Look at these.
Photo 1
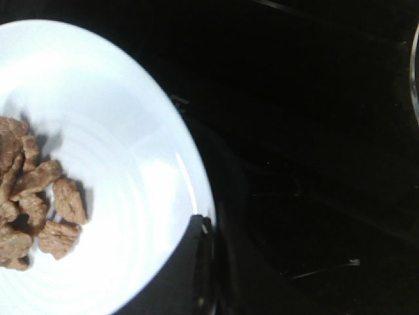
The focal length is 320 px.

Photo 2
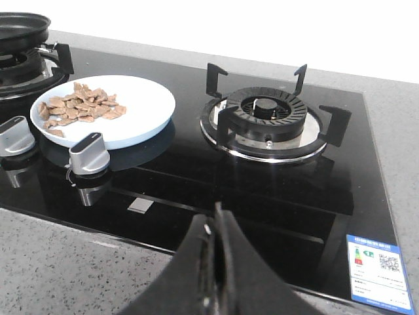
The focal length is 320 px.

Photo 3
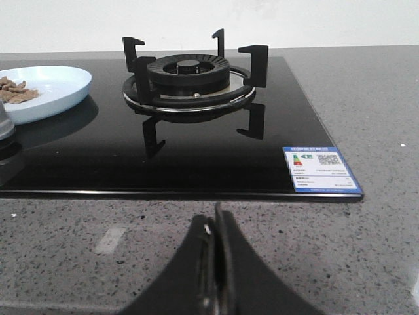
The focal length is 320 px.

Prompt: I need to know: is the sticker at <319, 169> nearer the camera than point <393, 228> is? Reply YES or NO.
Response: NO

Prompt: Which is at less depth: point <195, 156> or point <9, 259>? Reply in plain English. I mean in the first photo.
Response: In the comparison between point <195, 156> and point <9, 259>, the closer to the camera is point <195, 156>.

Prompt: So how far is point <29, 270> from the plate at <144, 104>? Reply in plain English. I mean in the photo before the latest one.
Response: Point <29, 270> and the plate at <144, 104> sit about 0.277 m from each other.

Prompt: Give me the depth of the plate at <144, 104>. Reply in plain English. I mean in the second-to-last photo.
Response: From where the picture was taken, the plate at <144, 104> is about 0.480 m away.

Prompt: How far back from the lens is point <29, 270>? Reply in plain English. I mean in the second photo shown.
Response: The camera sees point <29, 270> at a depth of 0.262 m.

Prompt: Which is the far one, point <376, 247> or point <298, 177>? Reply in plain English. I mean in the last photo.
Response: Between point <376, 247> and point <298, 177>, the one lying at greater depth is point <298, 177>.

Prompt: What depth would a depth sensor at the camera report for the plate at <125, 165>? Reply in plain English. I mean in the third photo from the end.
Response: The photo places the plate at <125, 165> at a depth of 0.134 m.

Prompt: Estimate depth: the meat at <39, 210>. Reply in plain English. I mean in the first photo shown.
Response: The camera sees the meat at <39, 210> at a depth of 0.139 m.

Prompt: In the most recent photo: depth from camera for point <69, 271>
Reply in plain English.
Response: From the lens, point <69, 271> is about 0.183 m away.

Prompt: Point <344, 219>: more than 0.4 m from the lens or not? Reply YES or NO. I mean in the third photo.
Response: NO

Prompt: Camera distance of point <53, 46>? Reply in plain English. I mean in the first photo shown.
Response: Measured from the camera, point <53, 46> is 0.129 m away.

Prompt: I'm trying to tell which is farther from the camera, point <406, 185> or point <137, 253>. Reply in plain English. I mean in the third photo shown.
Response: From the camera's viewpoint, the farther of point <406, 185> and point <137, 253> is point <406, 185>.

